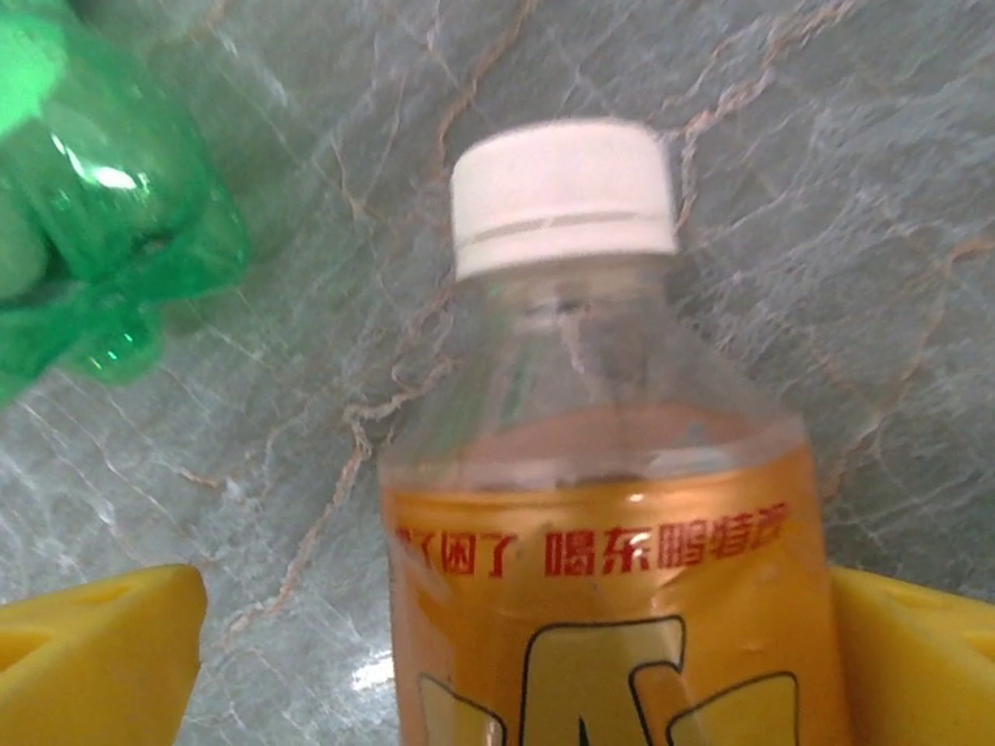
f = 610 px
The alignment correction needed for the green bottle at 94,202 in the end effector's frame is 60 mm left and 56 mm up.
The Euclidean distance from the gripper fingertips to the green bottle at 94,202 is 85 mm.
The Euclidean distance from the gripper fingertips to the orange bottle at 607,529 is 35 mm.
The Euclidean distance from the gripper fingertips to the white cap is 61 mm.
